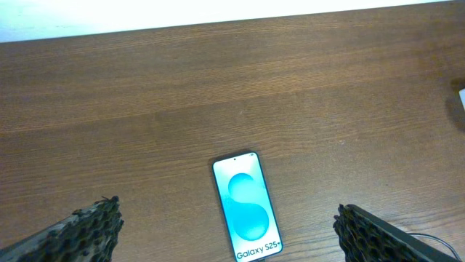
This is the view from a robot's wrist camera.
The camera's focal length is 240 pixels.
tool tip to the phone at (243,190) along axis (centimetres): 22
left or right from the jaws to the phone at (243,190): right
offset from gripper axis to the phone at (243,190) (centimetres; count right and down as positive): (2, 17)
